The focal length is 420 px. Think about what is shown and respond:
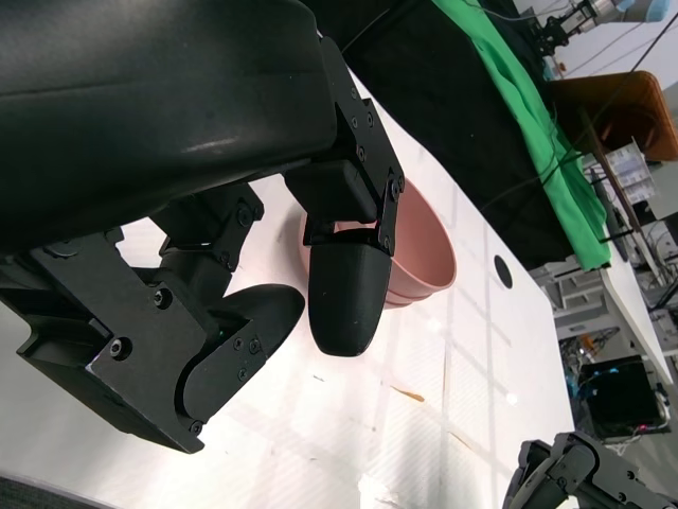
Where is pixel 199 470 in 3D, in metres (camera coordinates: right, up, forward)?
(-0.076, -0.113, 0.218)

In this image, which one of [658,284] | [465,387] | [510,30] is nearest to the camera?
[465,387]

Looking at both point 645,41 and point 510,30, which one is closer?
point 510,30

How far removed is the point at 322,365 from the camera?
1.020 feet

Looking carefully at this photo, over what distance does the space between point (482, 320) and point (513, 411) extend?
0.381 ft

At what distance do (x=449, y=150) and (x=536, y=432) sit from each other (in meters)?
0.572

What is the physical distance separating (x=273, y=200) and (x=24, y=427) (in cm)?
21.6

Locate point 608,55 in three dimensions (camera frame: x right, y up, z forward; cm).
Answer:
(106.5, 80.4, 167.8)

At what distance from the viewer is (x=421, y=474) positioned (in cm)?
34.2

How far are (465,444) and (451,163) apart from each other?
646 mm

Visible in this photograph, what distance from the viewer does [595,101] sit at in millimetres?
1005

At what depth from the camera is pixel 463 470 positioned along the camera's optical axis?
1.274 feet

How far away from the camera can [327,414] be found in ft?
0.973

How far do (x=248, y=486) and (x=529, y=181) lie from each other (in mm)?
876

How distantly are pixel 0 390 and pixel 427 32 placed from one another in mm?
763

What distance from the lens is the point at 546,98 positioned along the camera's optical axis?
106.7cm

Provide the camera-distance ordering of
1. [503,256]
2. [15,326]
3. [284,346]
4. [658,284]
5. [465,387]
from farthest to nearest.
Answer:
[658,284] → [503,256] → [465,387] → [284,346] → [15,326]

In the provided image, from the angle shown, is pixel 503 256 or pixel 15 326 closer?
pixel 15 326

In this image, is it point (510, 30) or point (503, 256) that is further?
point (510, 30)

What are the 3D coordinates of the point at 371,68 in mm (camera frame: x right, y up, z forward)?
(50, 350, 786)

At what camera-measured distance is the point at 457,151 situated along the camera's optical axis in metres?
0.890

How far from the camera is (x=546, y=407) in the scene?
596 mm

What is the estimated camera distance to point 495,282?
639 millimetres
